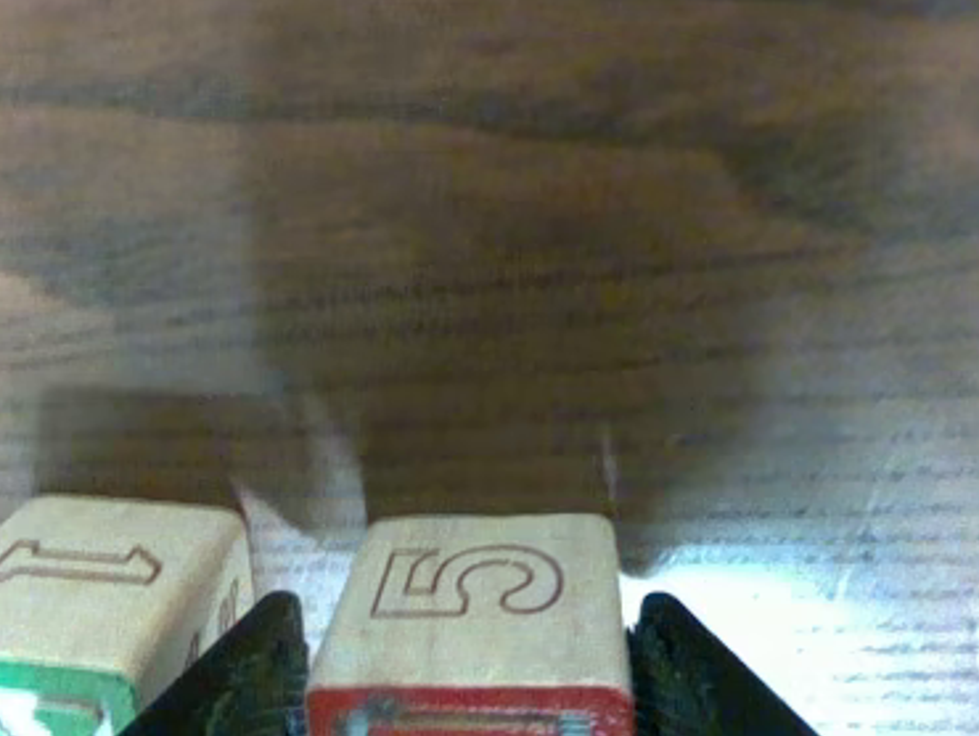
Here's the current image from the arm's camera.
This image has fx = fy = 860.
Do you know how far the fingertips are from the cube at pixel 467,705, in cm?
Around 2.0 cm to the cube at pixel 467,705.

